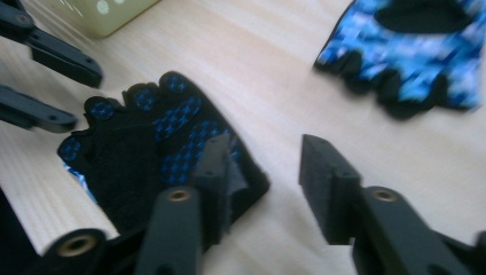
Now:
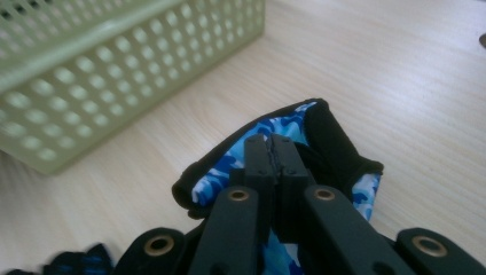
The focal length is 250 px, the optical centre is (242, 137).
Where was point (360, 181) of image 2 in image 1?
out of view
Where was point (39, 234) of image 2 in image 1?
[110, 79]
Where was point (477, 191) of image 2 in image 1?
out of view
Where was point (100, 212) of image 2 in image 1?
[164, 58]
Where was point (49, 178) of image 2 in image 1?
[105, 41]
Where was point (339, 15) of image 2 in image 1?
out of view
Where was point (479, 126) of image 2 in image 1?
out of view
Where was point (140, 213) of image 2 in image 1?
[203, 55]
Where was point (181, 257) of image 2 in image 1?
on the gripper
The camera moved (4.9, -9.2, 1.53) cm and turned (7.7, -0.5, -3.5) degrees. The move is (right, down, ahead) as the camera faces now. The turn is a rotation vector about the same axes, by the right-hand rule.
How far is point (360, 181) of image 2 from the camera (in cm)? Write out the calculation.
In image 1: out of view, so can't triangulate
Depth ≈ 12.1 cm
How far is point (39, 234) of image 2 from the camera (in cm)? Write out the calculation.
In image 1: (110, 79)
Lens distortion: small
Without the rotation = (110, 79) rotated by (-7.7, 0.5, 3.5) degrees = (119, 106)
Parallax in y = 106 - 234 = -128 px
Pixels from centre = 106 - 137 = -31 px
Depth = (focal length * move down - pixels from centre * move ahead) / parallax = (250 * (-9.2) - (-31) * 1.53) / (-128) = (-2300 - (-47.43)) / (-128) = -2252.57 / (-128) = 17.6 cm
